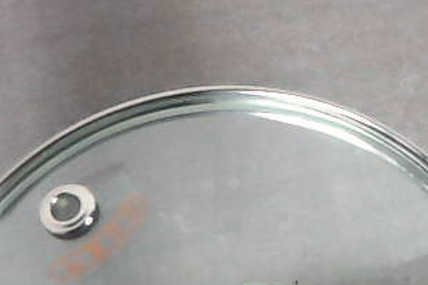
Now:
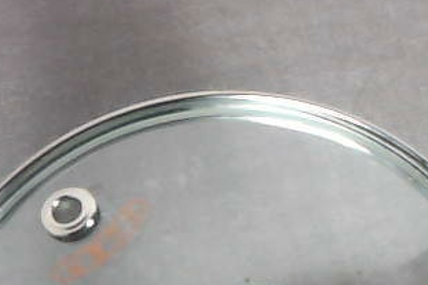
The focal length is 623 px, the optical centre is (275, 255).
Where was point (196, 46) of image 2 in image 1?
[251, 49]
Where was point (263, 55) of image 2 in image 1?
[317, 60]
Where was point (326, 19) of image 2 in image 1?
[380, 26]
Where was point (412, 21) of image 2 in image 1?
out of view
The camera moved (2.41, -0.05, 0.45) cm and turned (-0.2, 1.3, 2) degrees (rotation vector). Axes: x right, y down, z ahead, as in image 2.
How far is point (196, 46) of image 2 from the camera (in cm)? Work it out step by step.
Match in image 1: (251, 49)
Lens distortion: small
Corrected for the turn = (251, 49) rotated by (0.2, -1.3, -2) degrees = (230, 48)
Disparity in x = 230 - 196 = 34 px
Pixels from centre = 230 - 275 = -45 px
Depth = (focal length * move right - pixels from centre * move ahead) / disparity = (623 * 2.41 - (-45) * 0.45) / 34 = (1501.43 - (-20.25)) / 34 = 1521.68 / 34 = 44.8 cm
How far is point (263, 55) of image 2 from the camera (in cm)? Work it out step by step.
Match in image 1: (317, 60)
Lens distortion: small
Corrected for the turn = (317, 60) rotated by (0.2, -1.3, -2) degrees = (296, 57)
Disparity in x = 296 - 263 = 33 px
Pixels from centre = 296 - 275 = 21 px
Depth = (focal length * move right - pixels from centre * move ahead) / disparity = (623 * 2.41 - 21 * 0.45) / 33 = (1501.43 - 9.45) / 33 = 1491.98 / 33 = 45.2 cm
